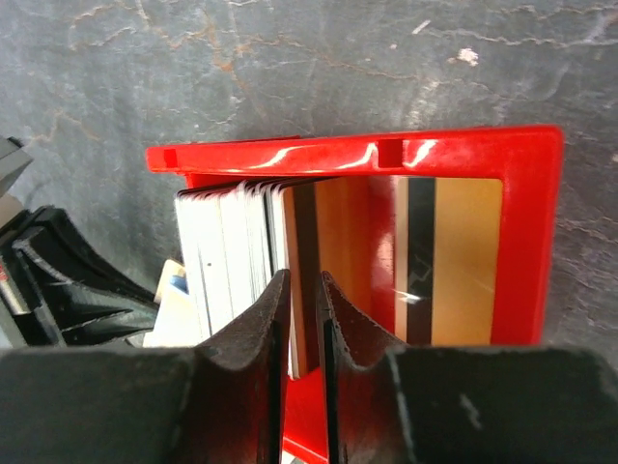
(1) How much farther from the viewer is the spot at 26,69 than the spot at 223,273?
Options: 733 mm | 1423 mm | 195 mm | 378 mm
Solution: 195 mm
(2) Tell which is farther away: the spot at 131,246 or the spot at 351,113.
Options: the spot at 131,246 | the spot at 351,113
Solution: the spot at 131,246
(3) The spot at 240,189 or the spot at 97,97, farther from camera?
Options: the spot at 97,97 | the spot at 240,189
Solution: the spot at 97,97
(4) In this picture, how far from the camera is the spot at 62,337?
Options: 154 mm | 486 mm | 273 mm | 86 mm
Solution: 273 mm
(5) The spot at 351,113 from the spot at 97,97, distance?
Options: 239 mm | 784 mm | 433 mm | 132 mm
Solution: 239 mm
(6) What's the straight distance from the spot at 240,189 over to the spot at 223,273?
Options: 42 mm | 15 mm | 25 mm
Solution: 42 mm
